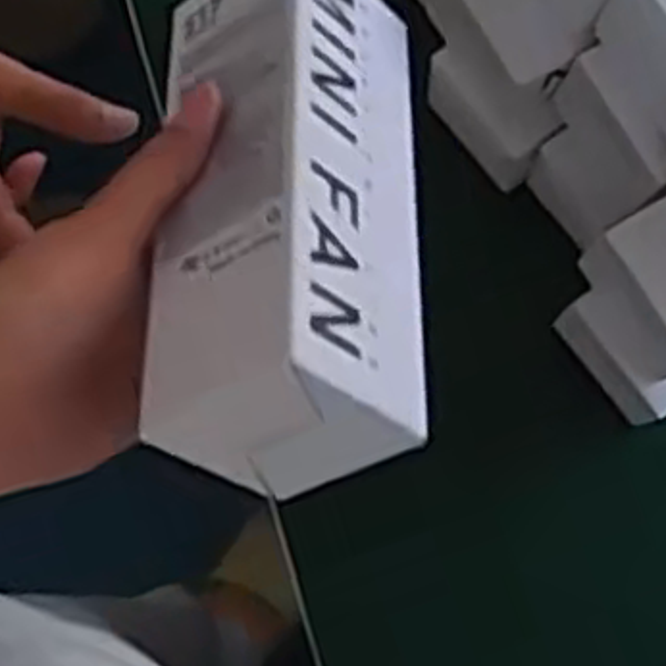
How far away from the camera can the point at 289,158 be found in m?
0.388

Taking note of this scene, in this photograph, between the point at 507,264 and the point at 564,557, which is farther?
the point at 507,264

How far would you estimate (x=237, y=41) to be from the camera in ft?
1.425

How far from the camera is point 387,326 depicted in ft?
1.264

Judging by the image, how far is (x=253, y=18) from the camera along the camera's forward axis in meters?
0.436

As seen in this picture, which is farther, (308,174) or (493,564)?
(493,564)

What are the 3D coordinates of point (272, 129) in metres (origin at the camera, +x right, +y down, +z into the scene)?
(-0.018, -0.062, 0.398)

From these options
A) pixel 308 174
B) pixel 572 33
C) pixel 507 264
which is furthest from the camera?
pixel 507 264

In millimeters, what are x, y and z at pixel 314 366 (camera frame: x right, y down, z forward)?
(-5, 9, 354)

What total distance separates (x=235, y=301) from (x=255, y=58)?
3.55 inches

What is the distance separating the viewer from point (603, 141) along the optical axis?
1.828 feet

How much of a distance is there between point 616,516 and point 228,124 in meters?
0.283

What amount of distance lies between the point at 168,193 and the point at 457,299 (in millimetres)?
350

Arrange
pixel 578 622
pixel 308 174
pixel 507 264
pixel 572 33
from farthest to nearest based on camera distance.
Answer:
pixel 507 264, pixel 578 622, pixel 572 33, pixel 308 174

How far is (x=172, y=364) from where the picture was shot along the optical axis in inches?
15.04

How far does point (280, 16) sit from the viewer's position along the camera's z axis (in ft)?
1.394

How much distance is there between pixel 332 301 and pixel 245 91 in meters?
0.087

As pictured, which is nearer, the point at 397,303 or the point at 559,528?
the point at 397,303

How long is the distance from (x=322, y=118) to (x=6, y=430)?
0.134m

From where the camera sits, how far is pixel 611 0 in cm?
49.0

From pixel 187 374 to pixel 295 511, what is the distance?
0.753 ft

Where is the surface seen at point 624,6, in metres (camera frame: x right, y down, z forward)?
(0.113, -0.127, 0.489)

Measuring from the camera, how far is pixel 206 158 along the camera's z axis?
410 millimetres
